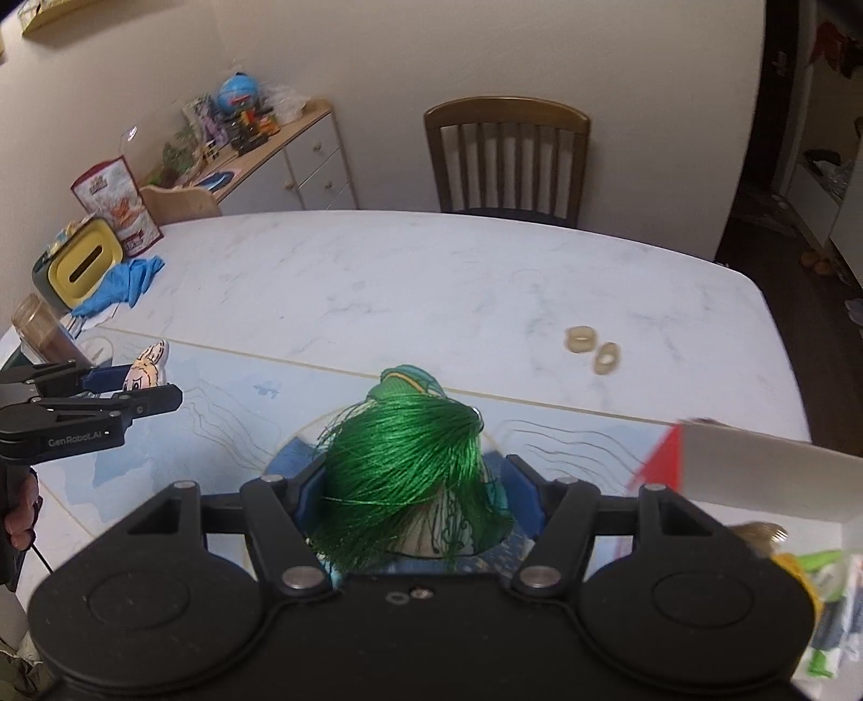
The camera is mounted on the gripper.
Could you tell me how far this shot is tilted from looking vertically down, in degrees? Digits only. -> 40
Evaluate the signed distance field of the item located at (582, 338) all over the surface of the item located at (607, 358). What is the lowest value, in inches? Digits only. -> 0.4
